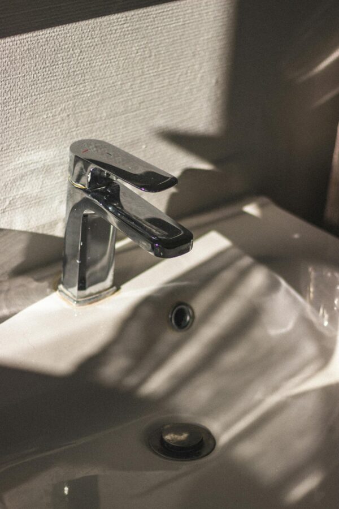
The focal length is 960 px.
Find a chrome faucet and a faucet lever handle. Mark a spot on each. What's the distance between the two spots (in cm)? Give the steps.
Chrome faucet: pixel (112, 214), depth ≈ 80.8 cm
Faucet lever handle: pixel (113, 167), depth ≈ 79.9 cm
Gap across the image ≈ 3.9 cm
Depth gap = 80.8 − 79.9 = 0.9 cm
Straight-line distance = √(gap across the image² + depth gap²) = √(3.9² + 0.9²) = 4.0 cm
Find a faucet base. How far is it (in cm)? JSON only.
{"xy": [85, 299], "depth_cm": 89.4}
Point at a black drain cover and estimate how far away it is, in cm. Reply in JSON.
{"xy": [182, 441], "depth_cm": 85.9}
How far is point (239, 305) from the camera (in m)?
0.954
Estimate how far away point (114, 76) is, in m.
0.895
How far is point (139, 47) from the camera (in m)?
0.900
